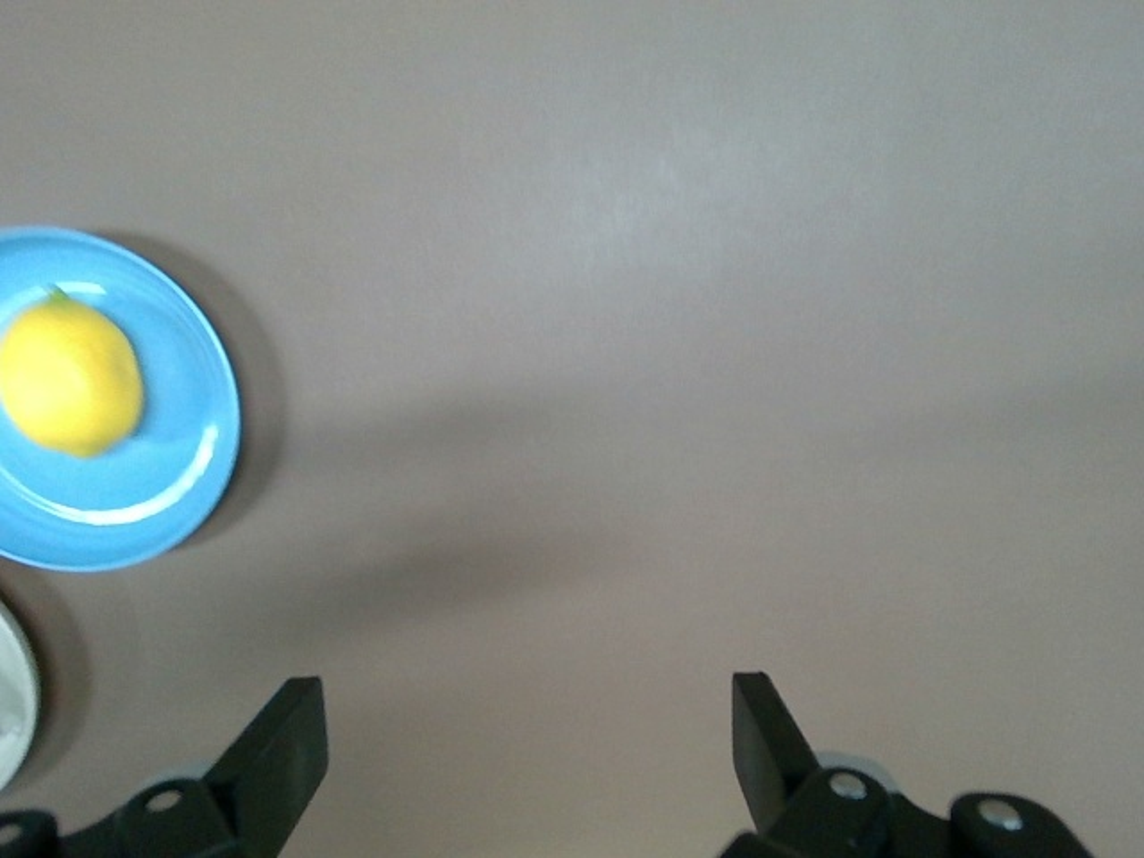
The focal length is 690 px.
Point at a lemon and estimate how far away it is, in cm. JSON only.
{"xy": [68, 367], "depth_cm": 35.6}
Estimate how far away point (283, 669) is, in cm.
45.7
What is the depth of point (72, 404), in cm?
36.0
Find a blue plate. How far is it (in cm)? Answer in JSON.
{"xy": [100, 513], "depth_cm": 42.3}
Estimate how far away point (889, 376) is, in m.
0.437
